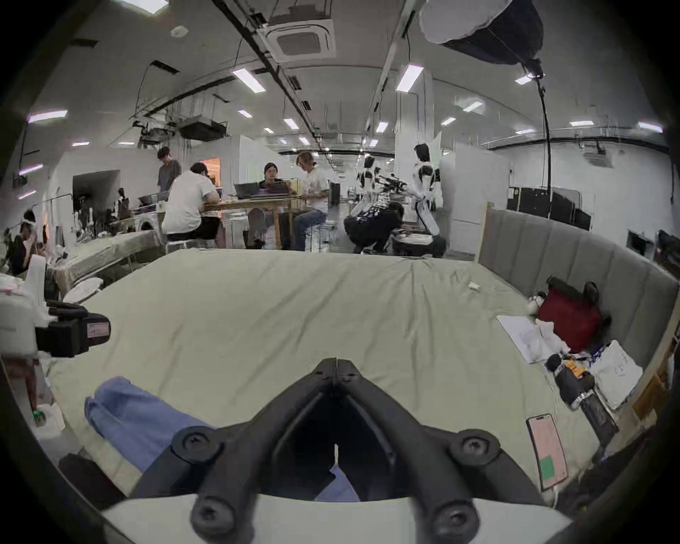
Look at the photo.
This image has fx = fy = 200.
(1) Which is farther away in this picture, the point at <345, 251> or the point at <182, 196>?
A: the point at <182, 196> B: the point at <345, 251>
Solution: B
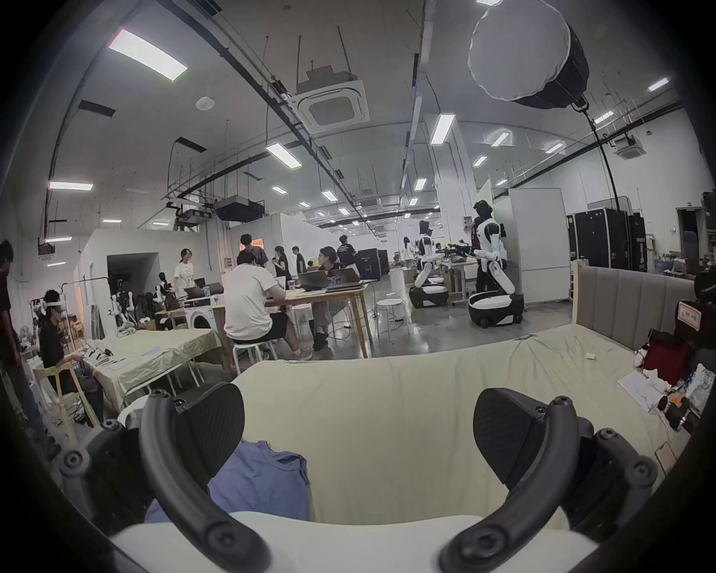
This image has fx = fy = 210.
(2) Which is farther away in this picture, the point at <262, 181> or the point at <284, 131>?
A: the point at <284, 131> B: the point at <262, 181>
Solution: B
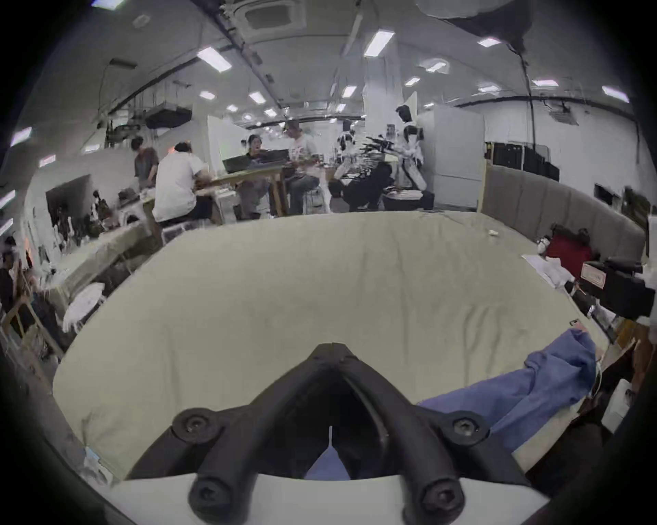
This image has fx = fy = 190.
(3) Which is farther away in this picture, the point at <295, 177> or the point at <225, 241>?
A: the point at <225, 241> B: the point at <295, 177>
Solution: B
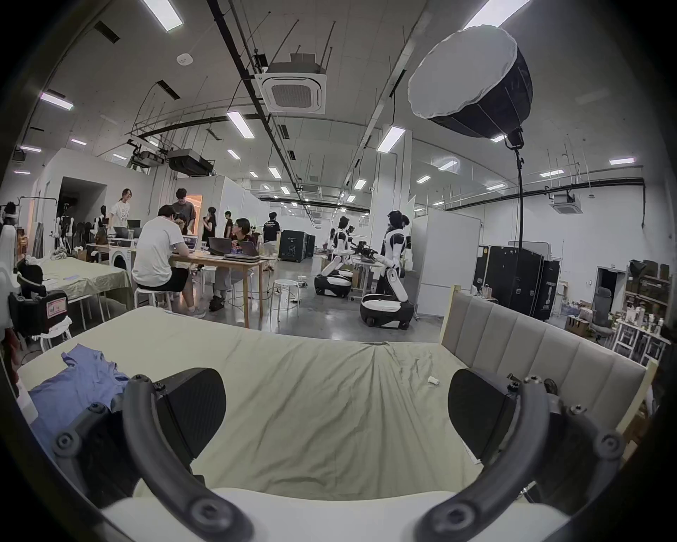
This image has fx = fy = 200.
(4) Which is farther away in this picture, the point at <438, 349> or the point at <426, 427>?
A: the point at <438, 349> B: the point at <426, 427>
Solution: A
